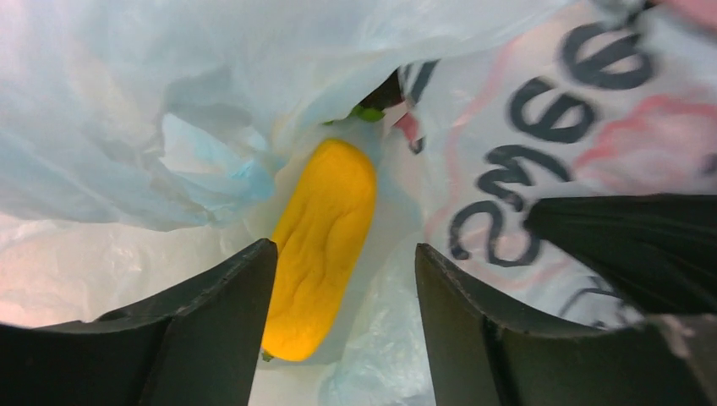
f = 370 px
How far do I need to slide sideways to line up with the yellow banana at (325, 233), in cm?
1 cm left
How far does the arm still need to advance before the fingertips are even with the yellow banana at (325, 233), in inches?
about 1 in
